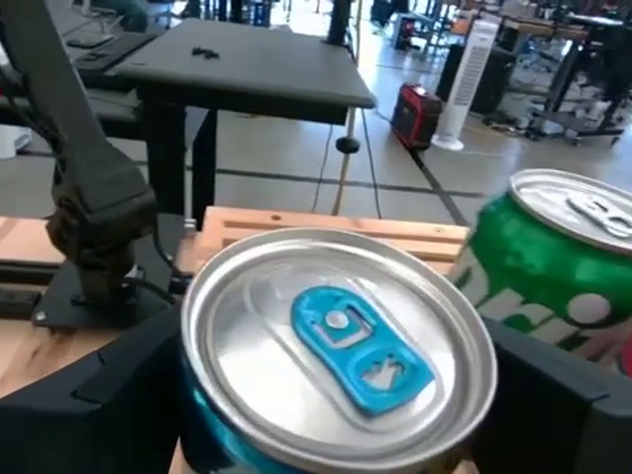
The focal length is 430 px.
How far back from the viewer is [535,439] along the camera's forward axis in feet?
0.235

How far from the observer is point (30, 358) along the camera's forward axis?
379 mm

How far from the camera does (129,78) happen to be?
2.326ft

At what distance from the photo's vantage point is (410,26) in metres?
5.061

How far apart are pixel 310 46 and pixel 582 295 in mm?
1045

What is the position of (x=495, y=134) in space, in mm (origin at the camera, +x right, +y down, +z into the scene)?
(1561, -893, 3884)

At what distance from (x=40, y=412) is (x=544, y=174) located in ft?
0.584

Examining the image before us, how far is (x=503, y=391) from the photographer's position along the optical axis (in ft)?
0.258

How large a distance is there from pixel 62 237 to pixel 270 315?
0.364 meters

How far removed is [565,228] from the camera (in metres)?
0.140

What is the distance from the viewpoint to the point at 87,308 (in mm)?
413

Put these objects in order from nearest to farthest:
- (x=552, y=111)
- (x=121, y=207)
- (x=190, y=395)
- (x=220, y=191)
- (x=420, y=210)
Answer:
(x=190, y=395) → (x=121, y=207) → (x=220, y=191) → (x=420, y=210) → (x=552, y=111)

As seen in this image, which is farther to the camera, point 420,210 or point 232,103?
point 420,210

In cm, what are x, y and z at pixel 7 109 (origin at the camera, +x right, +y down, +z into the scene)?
(-56.4, -23.3, 72.5)

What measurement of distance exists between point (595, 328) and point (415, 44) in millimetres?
5619

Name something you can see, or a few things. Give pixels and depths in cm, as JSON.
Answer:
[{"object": "silver can", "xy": [340, 345], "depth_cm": 7.5}]

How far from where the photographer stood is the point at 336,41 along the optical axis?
3.712 feet

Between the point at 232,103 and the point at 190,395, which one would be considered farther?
the point at 232,103
